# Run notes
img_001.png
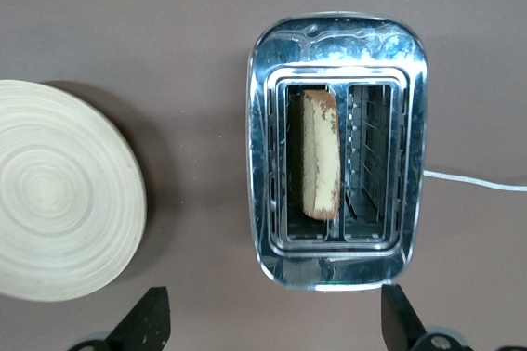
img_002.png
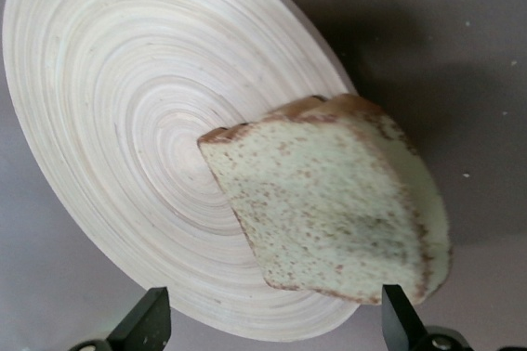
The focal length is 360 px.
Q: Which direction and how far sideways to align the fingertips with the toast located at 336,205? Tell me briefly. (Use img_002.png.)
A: For the toast located at 336,205: 3cm to the right.
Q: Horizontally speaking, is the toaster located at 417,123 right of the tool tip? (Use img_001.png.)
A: yes
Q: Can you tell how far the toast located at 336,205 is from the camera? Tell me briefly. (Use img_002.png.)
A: That's 17cm.
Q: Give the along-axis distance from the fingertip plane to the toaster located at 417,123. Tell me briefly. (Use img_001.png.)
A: Looks like 15cm.
